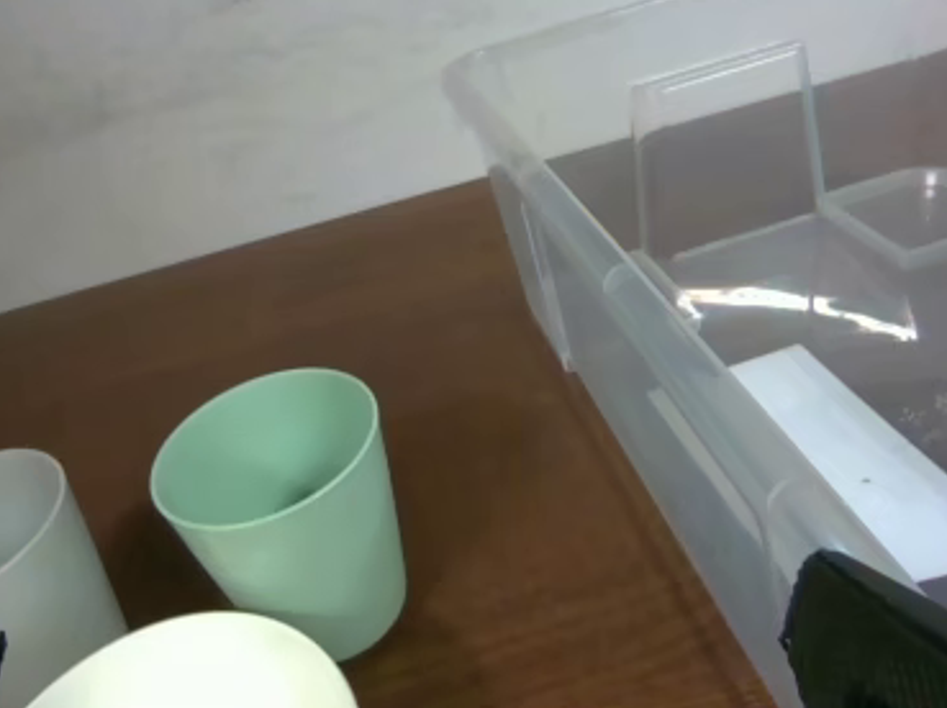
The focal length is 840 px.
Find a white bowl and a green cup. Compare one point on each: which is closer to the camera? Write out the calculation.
White bowl: pixel (211, 691), depth: about 26.7 cm
Green cup: pixel (270, 468), depth: about 31.7 cm
Comparison: 26.7 < 31.7
Answer: white bowl
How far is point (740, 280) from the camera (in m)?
0.421
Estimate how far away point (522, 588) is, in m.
0.304
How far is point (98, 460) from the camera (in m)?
0.442
